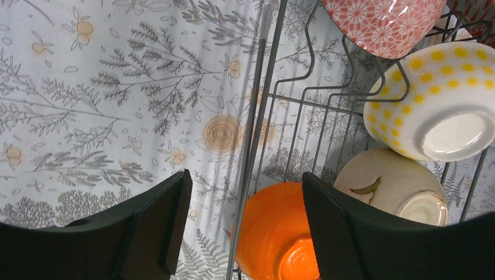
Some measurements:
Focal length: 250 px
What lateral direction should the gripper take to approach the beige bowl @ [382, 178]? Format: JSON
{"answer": "right"}

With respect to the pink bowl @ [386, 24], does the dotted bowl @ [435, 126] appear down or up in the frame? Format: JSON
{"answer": "down"}

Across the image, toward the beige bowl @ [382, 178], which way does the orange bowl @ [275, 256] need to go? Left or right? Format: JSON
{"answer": "right"}

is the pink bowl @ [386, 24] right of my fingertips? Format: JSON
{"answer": true}

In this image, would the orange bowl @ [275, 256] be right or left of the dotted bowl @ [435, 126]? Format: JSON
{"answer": "left"}

